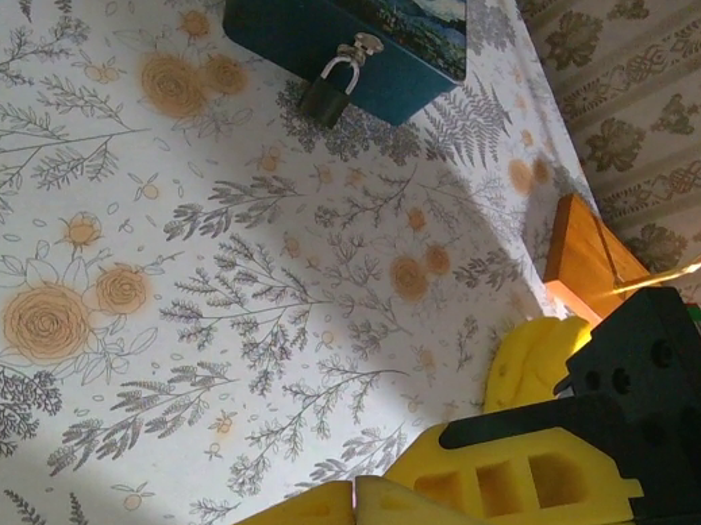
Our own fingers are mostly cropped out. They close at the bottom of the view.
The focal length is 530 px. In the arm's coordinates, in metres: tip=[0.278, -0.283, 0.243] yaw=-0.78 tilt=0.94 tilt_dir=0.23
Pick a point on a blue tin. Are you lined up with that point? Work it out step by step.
Blue tin: pixel (276, 22)
Where the gripper would land, going straight down: (97, 490)
Offset right in the image ≈ 0.065 m
Offset up in the image ≈ 0.302 m
Image right, in the arm's axes = (cos(yaw), sin(yaw)) = (cos(-0.78), sin(-0.78)) = (0.711, -0.703)
Image up, in the arm's axes = (-sin(yaw), cos(yaw)) = (0.703, 0.711)
Move = offset right × image right + offset up × image up = 0.065 × (0.711, -0.703) + 0.302 × (0.703, 0.711) = (0.259, 0.169) m
New position = tip + move = (0.278, -0.283) + (0.259, 0.169) = (0.537, -0.114) m
Distance to move = √(0.259² + 0.169²) = 0.309 m
Lined up (within 0.02 m)? 0.309 ≥ 0.02, so no
